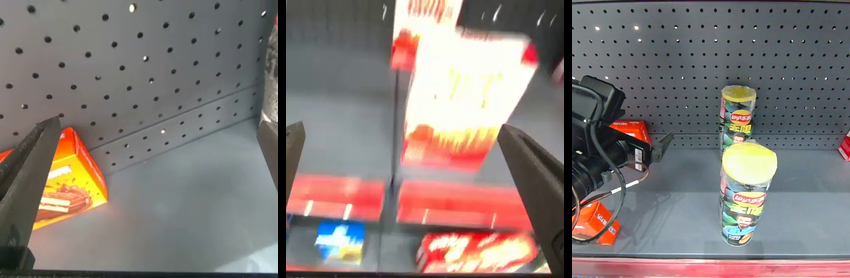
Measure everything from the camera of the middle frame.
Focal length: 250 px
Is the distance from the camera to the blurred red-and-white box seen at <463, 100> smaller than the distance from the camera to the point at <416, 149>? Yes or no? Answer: yes
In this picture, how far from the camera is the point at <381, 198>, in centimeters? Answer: 28.6 centimeters
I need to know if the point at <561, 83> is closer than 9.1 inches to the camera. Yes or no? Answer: no
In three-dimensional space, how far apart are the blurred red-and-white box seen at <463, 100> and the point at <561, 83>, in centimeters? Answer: 32.3 centimeters
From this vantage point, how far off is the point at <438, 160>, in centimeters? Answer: 30.0 centimeters
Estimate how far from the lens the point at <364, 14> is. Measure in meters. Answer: 0.435 meters
